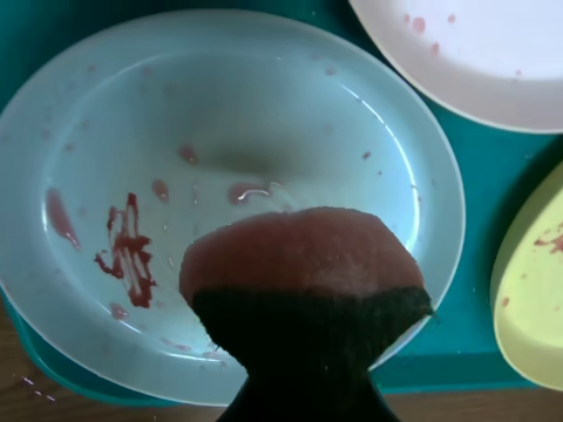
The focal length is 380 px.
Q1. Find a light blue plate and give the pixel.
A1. (224, 129)

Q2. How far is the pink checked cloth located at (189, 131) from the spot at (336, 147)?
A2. Not in frame

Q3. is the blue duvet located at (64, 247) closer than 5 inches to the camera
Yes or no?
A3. Not in the image

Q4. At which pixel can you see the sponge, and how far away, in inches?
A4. (300, 253), 2.7 inches

